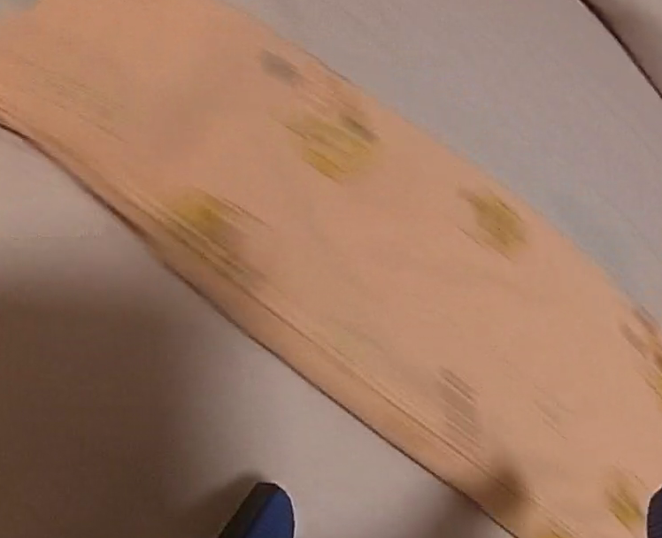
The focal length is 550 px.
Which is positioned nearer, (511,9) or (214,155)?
(214,155)

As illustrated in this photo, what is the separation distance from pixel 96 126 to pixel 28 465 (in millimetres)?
88

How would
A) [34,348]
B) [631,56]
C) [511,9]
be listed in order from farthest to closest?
[631,56] → [511,9] → [34,348]

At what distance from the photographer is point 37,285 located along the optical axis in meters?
0.123

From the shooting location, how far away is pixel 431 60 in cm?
21.6

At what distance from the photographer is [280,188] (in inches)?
6.33

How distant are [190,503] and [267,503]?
0.080 feet

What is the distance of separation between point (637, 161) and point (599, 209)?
6.4 centimetres

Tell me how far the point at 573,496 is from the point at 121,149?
17.7cm

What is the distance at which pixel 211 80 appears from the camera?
166 millimetres

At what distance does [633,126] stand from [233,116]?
0.230 meters

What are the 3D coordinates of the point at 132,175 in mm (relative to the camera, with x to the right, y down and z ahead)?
(-54, -26, 143)

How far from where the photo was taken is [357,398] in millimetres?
145

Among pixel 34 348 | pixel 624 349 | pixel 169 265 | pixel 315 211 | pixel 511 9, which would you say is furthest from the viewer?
pixel 511 9

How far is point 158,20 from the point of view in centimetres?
16.6

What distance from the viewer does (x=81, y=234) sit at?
133 mm

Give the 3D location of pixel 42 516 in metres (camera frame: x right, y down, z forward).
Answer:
(-0.066, 0.048, 0.101)

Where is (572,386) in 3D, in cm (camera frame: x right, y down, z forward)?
(8.5, 4.1, 18.1)

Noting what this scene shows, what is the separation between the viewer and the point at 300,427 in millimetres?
135

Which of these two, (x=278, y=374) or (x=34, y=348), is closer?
(x=34, y=348)

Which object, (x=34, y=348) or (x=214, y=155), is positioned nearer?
(x=34, y=348)

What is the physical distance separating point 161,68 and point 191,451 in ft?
0.365

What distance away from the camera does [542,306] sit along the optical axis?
0.189 meters
